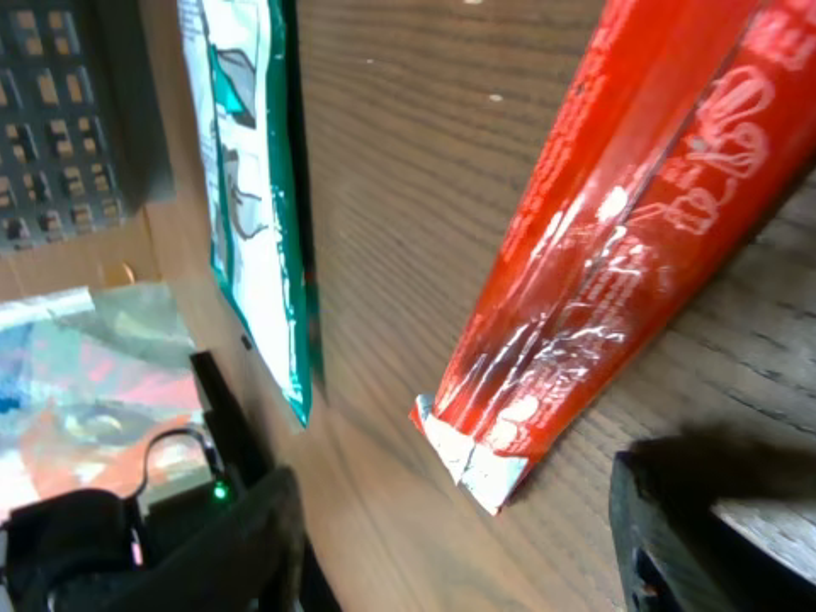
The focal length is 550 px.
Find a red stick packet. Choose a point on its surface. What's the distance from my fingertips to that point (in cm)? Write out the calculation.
Where the fingertips would meet: pixel (442, 506), depth: about 9.5 cm
Red stick packet: pixel (718, 85), depth: about 5.7 cm
Forward = object depth - fingertip depth = 5.7 - 9.5 = -3.8 cm
Right of the fingertips: about 2.9 cm
Down from the fingertips: about -5.7 cm
Distance = sqrt(forward^2 + right^2 + down^2) = sqrt((-3.8)^2 + 2.9^2 + (-5.7)^2) = 7.4 cm
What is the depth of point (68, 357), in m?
0.892
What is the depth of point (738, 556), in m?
0.061
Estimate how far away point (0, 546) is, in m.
0.364
